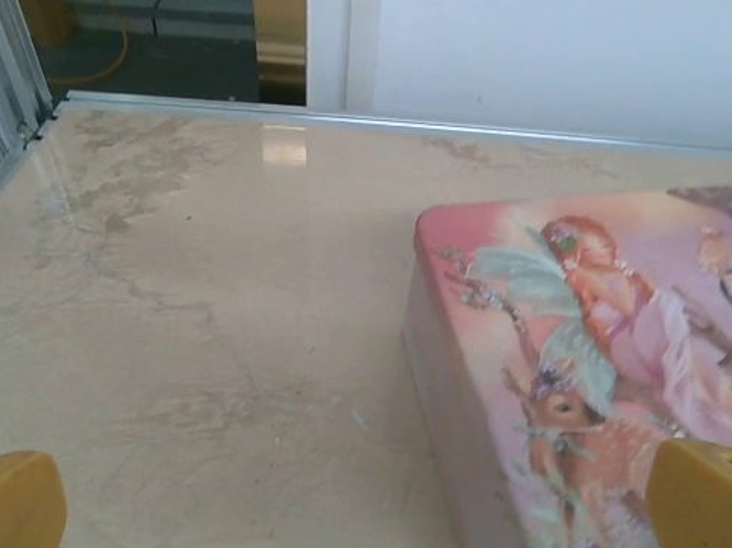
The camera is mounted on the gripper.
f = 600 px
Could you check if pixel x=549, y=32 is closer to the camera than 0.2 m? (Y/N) N
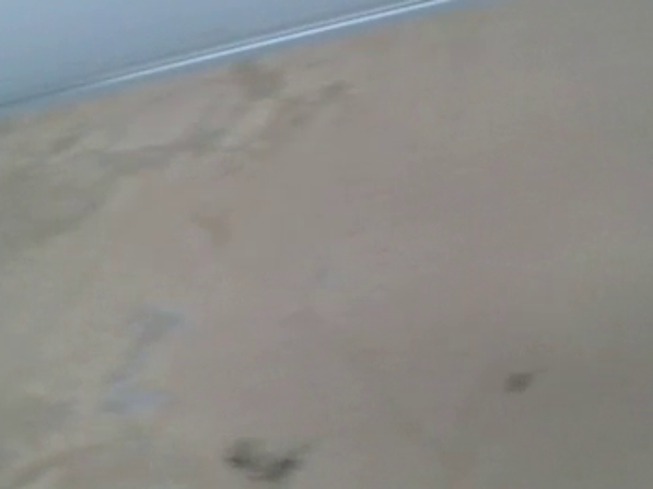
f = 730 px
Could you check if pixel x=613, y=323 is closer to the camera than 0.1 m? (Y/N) N
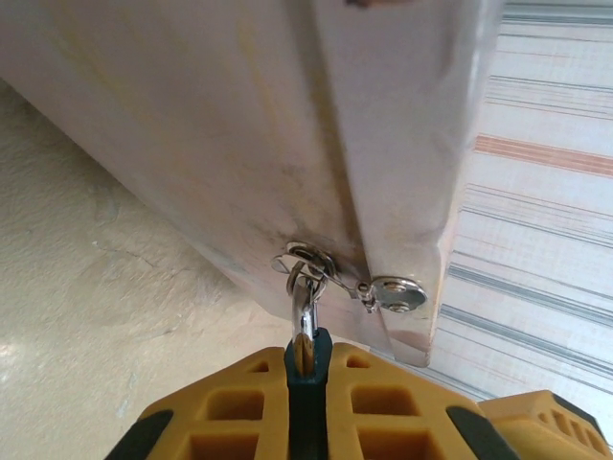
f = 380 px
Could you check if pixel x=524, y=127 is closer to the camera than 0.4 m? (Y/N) N
